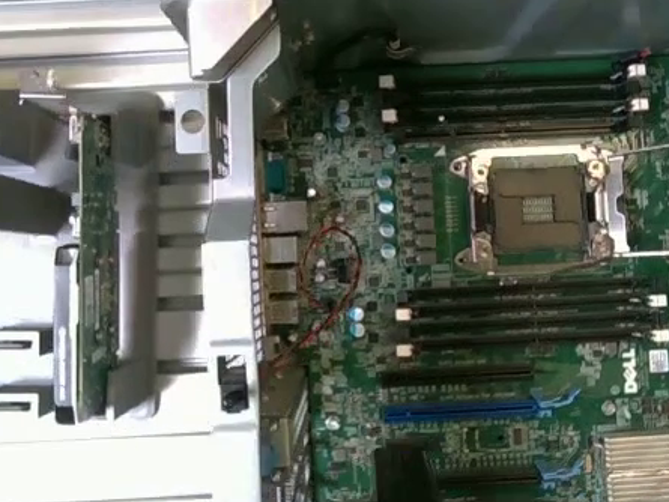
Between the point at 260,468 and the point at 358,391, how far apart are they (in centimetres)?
15.6

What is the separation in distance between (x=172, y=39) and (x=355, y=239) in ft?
0.589

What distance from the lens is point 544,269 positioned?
0.353m

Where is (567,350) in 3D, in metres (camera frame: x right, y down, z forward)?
(0.141, 0.060, 0.353)

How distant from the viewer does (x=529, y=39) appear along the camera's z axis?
330mm

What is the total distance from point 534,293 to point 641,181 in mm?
96

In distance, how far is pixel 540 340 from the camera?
1.153ft

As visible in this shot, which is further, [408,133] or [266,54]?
[408,133]

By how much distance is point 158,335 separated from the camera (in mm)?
379

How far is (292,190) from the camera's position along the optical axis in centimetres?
35.9

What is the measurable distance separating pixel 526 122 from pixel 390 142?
84 millimetres

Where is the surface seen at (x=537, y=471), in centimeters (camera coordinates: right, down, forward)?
(11.9, 12.9, 34.4)

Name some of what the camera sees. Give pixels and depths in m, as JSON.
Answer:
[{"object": "processor socket", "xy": [540, 196], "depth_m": 0.355}, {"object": "ram", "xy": [98, 266], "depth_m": 0.321}, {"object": "motherboard", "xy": [367, 205], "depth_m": 0.359}]

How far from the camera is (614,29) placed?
316mm

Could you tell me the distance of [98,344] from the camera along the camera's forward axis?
0.323 m

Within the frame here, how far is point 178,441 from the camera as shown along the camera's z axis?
1.233ft

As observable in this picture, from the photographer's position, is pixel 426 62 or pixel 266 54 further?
pixel 426 62
